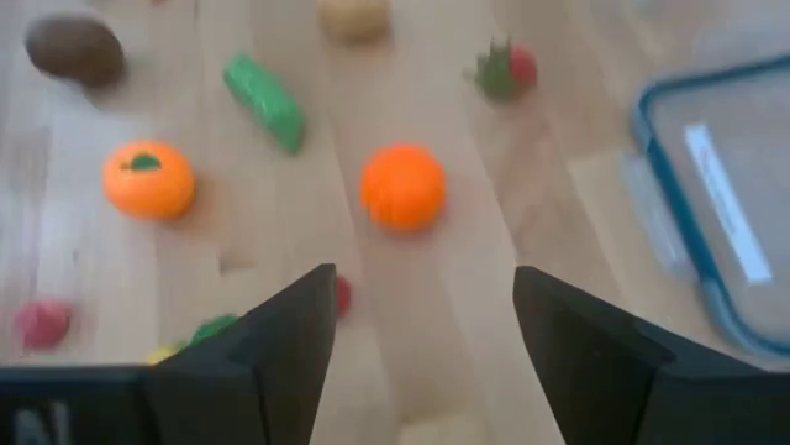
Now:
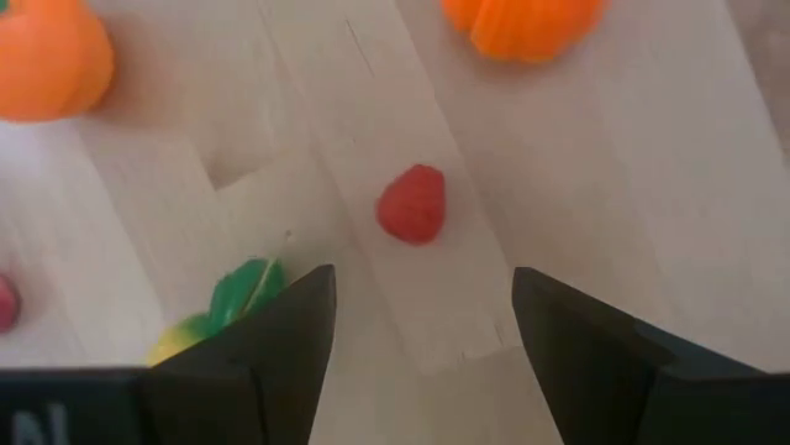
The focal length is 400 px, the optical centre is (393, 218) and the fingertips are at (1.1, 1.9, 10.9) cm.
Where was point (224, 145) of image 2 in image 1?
[234, 249]
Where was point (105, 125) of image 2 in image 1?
[173, 229]
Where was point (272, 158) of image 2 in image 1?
[258, 263]
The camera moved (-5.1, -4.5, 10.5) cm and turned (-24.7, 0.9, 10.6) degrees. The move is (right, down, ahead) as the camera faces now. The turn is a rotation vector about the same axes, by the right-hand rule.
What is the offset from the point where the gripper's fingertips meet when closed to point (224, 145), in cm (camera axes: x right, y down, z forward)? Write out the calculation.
Same point in image 1: (234, 249)
Lens distortion: too large to triangulate
Estimated depth ≈ 15.9 cm
Right of the camera = (x - centre x) * depth / focal length = (224 - 393) * 15.9 / 400 = -6.7 cm
Down from the camera = (y - centre y) * depth / focal length = (145 - 218) * 15.9 / 400 = -2.9 cm
From the fingertips = (right, down, depth) - fingertips = (-6.7, -2.9, 15.9) - (1.1, 1.9, 10.9) = (-7.8, -4.8, 5.0) cm
Between the fingers? no
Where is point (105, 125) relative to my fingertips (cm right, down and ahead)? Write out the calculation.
Same point in image 1: (173, 229)
Lens distortion: small
Corrected for the turn = (173, 229) rotated by (24.7, -0.9, -10.6) degrees = (140, 94)
Parallax in x = 140 - 105 = 35 px
Pixels from centre = 140 - 393 = -253 px
Depth = (focal length * move right - pixels from centre * move ahead) / parallax = (400 * (-5.1) - (-253) * 10.5) / 35 = (-2040 - (-2656.5)) / 35 = 616.5 / 35 = 17.6 cm
Right of the camera ≈ -12.8 cm
Down from the camera ≈ -4.2 cm
From the fingertips = (right, down, depth) - fingertips = (-12.8, -4.2, 17.6) - (1.1, 1.9, 10.9) = (-13.9, -6.1, 6.7) cm
Between the fingers? no
